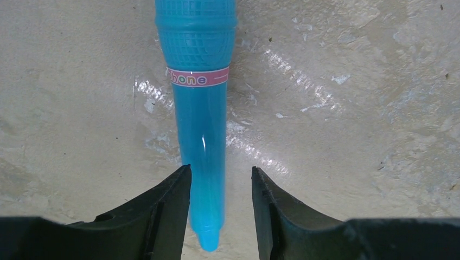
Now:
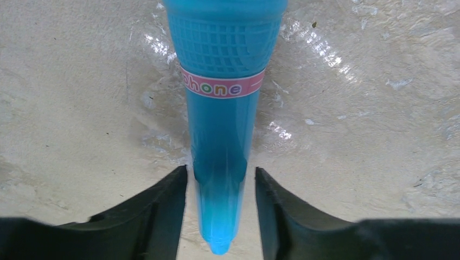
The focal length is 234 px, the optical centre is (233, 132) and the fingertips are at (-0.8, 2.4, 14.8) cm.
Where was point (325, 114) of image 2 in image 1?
[290, 108]
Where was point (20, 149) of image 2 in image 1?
[41, 158]
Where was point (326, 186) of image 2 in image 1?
[304, 175]
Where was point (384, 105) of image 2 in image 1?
[334, 98]
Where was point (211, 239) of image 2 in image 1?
[199, 228]
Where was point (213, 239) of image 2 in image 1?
[201, 228]
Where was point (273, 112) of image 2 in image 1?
[250, 109]
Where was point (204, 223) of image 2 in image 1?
[193, 214]
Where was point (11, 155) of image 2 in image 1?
[32, 165]
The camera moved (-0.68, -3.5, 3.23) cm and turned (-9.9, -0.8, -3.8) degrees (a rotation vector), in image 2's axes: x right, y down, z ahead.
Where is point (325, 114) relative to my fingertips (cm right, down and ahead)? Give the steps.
Match in image 1: (290, 108)
Lens distortion: small
Without the rotation = (290, 108) rotated by (9.9, 0.8, 3.8) degrees = (298, 70)
Shift in y = 70 - 114 = -44 px
Pixels from centre = 70 - 132 = -62 px
Depth = (focal length · move down - pixels from centre · move ahead) / shift = (234 · (-3.5) - (-62) · 3.23) / (-44) = (-819 - (-200.26)) / (-44) = -618.74 / (-44) = 14.1 cm
Right of the camera = (x - centre x) · depth / focal length = (325 - 233) · 14.1 / 234 = 5.5 cm
Down from the camera = (y - centre y) · depth / focal length = (114 - 132) · 14.1 / 234 = -1.1 cm
Offset = (right, down, depth) - fingertips = (5.5, -1.1, 14.1) - (-0.8, 2.4, 14.8) = (6.3, -3.5, -0.7) cm
Between the fingers? no
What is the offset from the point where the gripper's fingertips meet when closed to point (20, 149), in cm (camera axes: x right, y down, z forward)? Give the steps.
Match in image 1: (41, 158)
Lens distortion: small
Without the rotation = (41, 158) rotated by (9.9, 0.8, 3.8) degrees = (46, 105)
Shift in y = 105 - 149 = -44 px
Pixels from centre = 105 - 132 = -27 px
Depth = (focal length · move down - pixels from centre · move ahead) / shift = (234 · (-3.5) - (-27) · 3.23) / (-44) = (-819 - (-87.21)) / (-44) = -731.79 / (-44) = 16.6 cm
Right of the camera ≈ -15.4 cm
Down from the camera ≈ 1.2 cm
Offset = (right, down, depth) - fingertips = (-15.4, 1.2, 16.6) - (-0.8, 2.4, 14.8) = (-14.6, -1.2, 1.8) cm
Between the fingers? no
